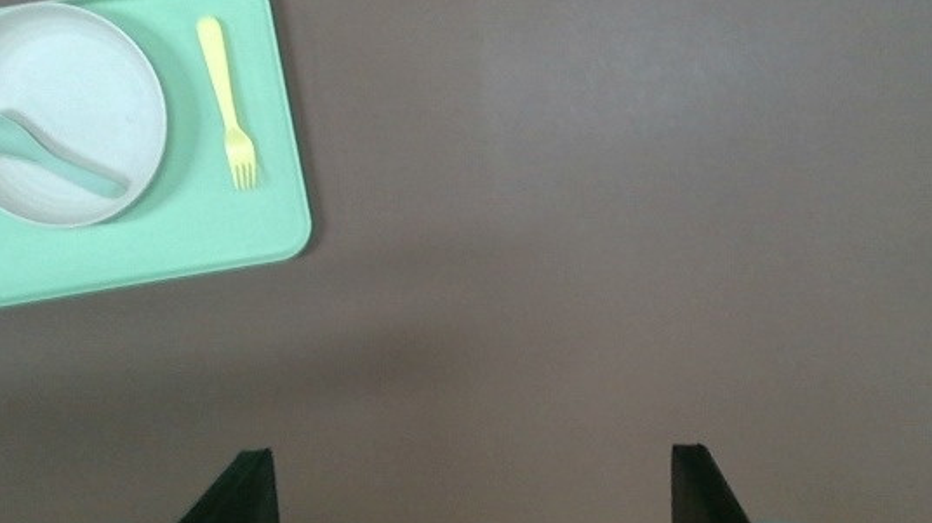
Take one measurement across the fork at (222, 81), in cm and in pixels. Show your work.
Actual span ≈ 15.9 cm
Edges: (206, 16), (249, 188)
Span in the image = √((249 − 206)² + (188 − 16)²) = 177 px
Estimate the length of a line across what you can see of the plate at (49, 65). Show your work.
Actual span ≈ 20.2 cm
Edges: (62, 4), (62, 226)
Span in the image = 226 − 4 = 222 px
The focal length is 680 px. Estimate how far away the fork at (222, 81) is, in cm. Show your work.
Depth = focal length × actual span / span in the image = 680 × 15.9 / 177 = 61.1 cm
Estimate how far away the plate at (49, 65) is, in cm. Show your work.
Depth = focal length × actual span / span in the image = 680 × 20.2 / 222 = 61.9 cm
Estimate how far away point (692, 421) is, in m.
0.650
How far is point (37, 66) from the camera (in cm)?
60.7
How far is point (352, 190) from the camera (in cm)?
62.5
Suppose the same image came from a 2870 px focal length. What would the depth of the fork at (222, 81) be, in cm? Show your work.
Depth = focal length × actual span / span in the image = 2870 × 15.9 / 177 = 257.8 cm
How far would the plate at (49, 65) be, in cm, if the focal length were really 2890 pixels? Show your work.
Depth = focal length × actual span / span in the image = 2890 × 20.2 / 222 = 263.0 cm
